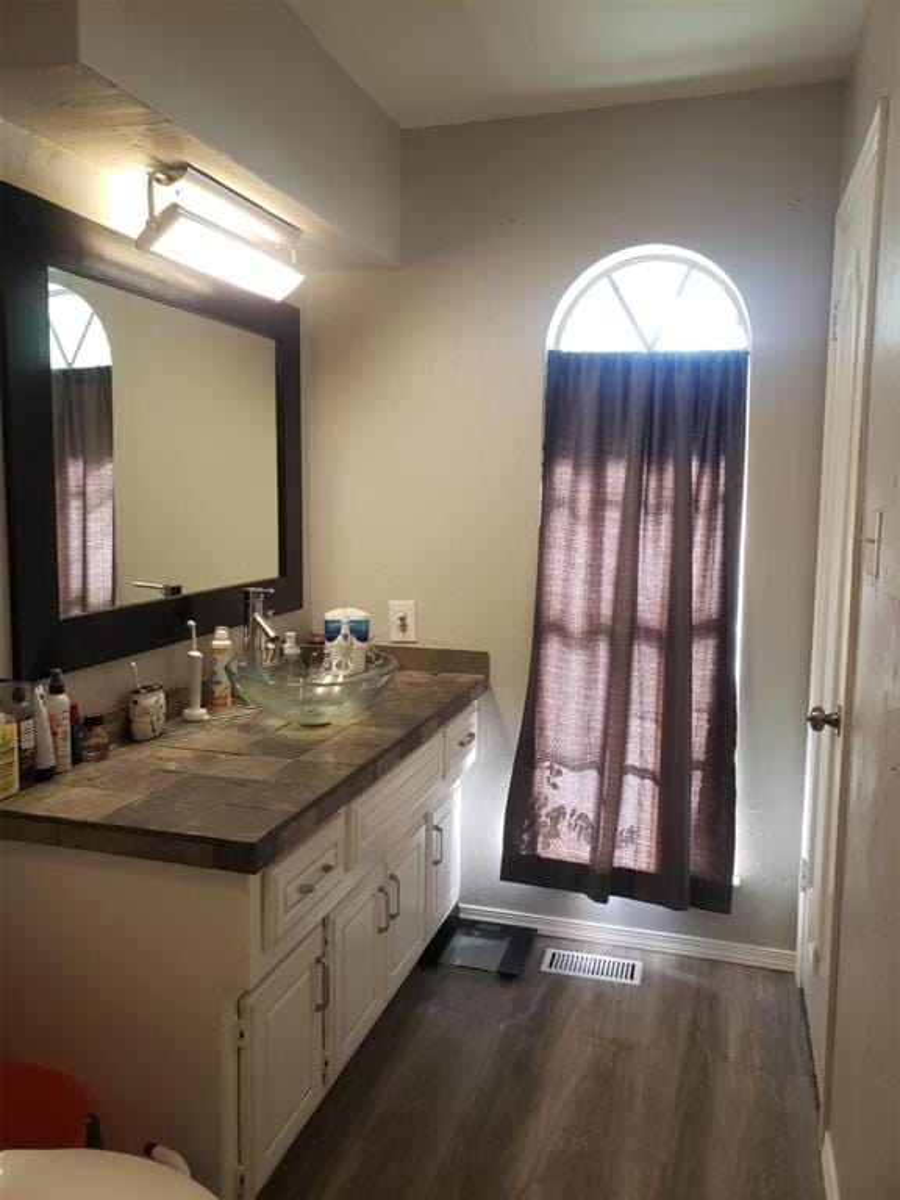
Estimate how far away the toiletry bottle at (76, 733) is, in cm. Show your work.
Edge pixels: (75, 702), (77, 764)
True size parallel to the image plane ≈ 13.1 cm
Size in pixels = √((77 − 75)² + (764 − 702)²) = 62 px
Focal length ≈ 930 px
Distance from the camera = focal length × true size / size in pixels = 930 × 13.1 / 62 = 196.5 cm
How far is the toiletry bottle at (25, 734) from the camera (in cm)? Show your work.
Edge pixels: (14, 682), (30, 785)
True size parallel to the image plane ≈ 20.2 cm
Size in pixels = √((30 − 14)² + (785 − 682)²) = 104 px
Distance from the camera = focal length × true size / size in pixels = 930 × 20.2 / 104 = 180.6 cm
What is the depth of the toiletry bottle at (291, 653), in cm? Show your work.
Edge pixels: (292, 630), (291, 675)
True size parallel to the image plane ≈ 12.5 cm
Size in pixels = √((292 − 291)² + (675 − 630)²) = 45 px
Distance from the camera = focal length × true size / size in pixels = 930 × 12.5 / 45 = 258.3 cm
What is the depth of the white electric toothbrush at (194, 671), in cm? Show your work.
Edge pixels: (194, 620), (193, 722)
True size parallel to the image plane ≈ 25.2 cm
Size in pixels = √((194 − 193)² + (722 − 620)²) = 102 px
Distance from the camera = focal length × true size / size in pixels = 930 × 25.2 / 102 = 229.8 cm
